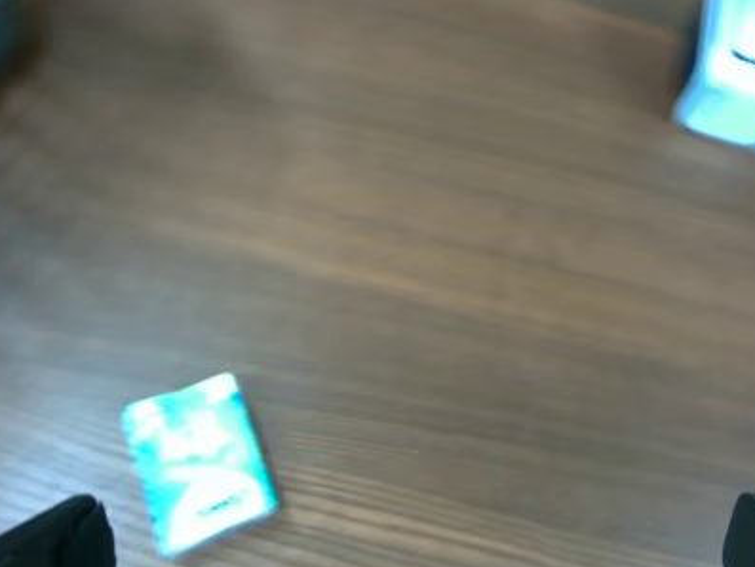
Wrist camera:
Where along the depth axis is the packet, counting from the camera in mm? Answer: about 296 mm
Give me the direct distance from the packet near (200, 465) to the scanner near (746, 58). Answer in mm. Answer: about 504 mm
Wider than 120 mm? I mean the packet. True or false? Answer: false
please estimate depth for the scanner
Answer in mm. Answer: about 496 mm
